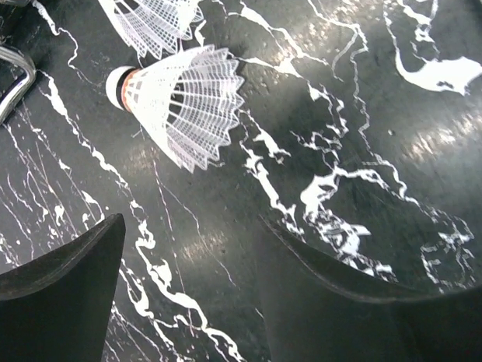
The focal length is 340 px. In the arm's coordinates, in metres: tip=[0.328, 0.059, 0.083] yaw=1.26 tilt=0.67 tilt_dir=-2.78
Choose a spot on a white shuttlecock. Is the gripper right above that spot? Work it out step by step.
White shuttlecock: pixel (152, 15)
Where the gripper would land: (239, 175)
Offset right in the picture ≈ -0.057 m
Offset up in the picture ≈ 0.092 m
Picture right, in the arm's axes = (cos(yaw), sin(yaw)) = (cos(1.26), sin(1.26)) = (0.306, 0.952)
Picture up, in the arm's axes = (-sin(yaw), cos(yaw)) = (-0.952, 0.306)
Move = offset right · picture right + offset up · picture up = -0.057 · (0.306, 0.952) + 0.092 · (-0.952, 0.306) = (-0.105, -0.026) m
Goal = tip + move = (0.328, 0.059) + (-0.105, -0.026) = (0.223, 0.033) m
Length of the move = √((-0.105)² + (-0.026)²) = 0.108 m
Lined up (within 0.02 m)? 0.108 ≥ 0.02, so no
